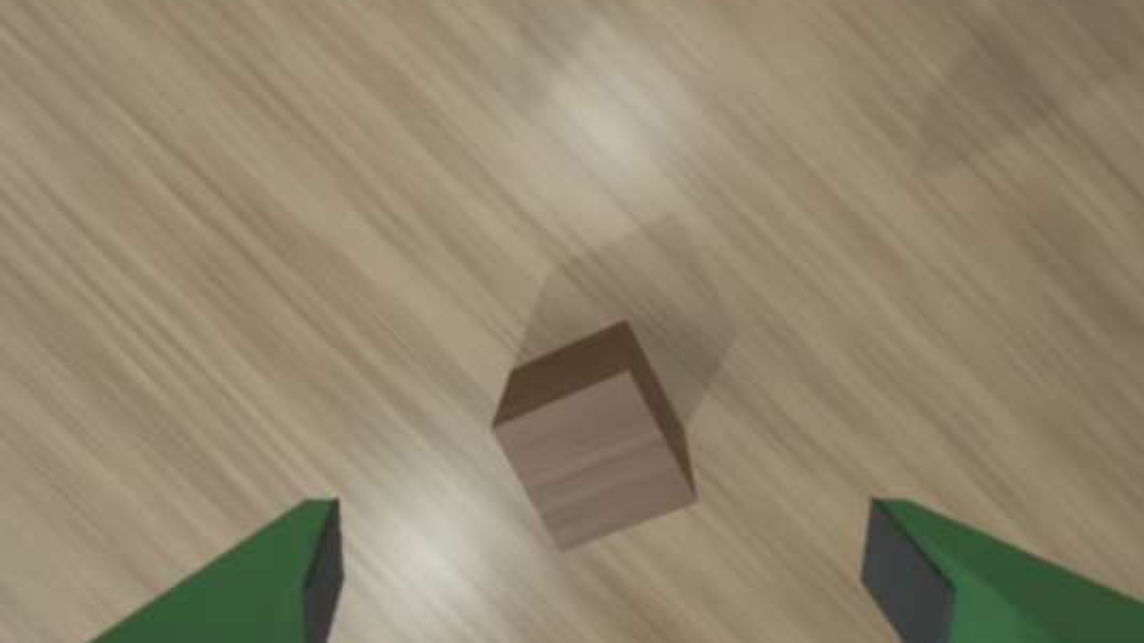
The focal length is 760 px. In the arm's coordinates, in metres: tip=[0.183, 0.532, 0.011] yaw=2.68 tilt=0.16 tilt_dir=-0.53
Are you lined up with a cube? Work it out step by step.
Cube: at (595, 438)
Going straight down, the gripper lands at: (605, 422)
Error right in the image ≈ -0.001 m
Error up in the image ≈ -0.004 m
Image right, in the arm's axes = (cos(yaw), sin(yaw)) = (cos(2.68), sin(2.68)) = (-0.895, 0.445)
Image up, in the arm's axes = (-sin(yaw), cos(yaw)) = (-0.445, -0.895)
Move = error right · image right + error up · image up = -0.001 · (-0.895, 0.445) + (-0.004) · (-0.445, -0.895) = (0.003, 0.003) m
New position = tip + move = (0.183, 0.532) + (0.003, 0.003) = (0.186, 0.535) m
Length of the move = √(0.003² + 0.003²) = 0.004 m
Lined up (within 0.02 m)? 0.004 < 0.02, so yes
